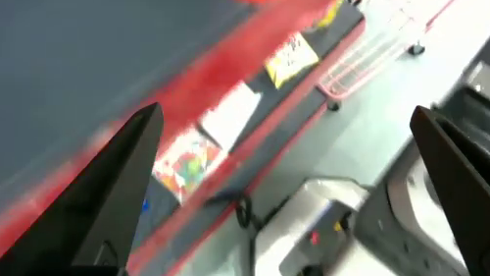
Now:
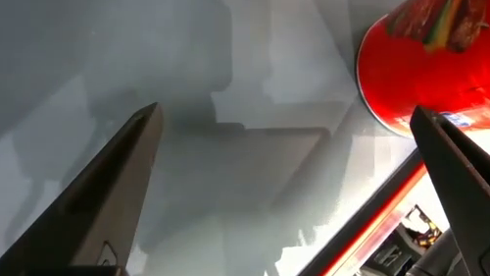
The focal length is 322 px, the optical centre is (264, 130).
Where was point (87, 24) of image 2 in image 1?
out of view
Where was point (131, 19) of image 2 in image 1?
out of view
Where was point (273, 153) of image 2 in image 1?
out of view
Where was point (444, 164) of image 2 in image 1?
on the gripper
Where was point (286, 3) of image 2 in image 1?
out of view
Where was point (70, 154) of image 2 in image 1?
out of view
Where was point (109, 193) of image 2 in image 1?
on the gripper
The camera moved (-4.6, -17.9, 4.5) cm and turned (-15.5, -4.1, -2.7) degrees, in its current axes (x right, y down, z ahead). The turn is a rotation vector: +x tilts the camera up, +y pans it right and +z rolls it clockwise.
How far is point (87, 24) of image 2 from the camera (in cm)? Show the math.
Match in image 1: out of view, so can't triangulate
Depth by eye ≈ 15.4 cm
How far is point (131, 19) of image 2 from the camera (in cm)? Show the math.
Match in image 1: out of view, so can't triangulate
Depth by eye ≈ 15.6 cm
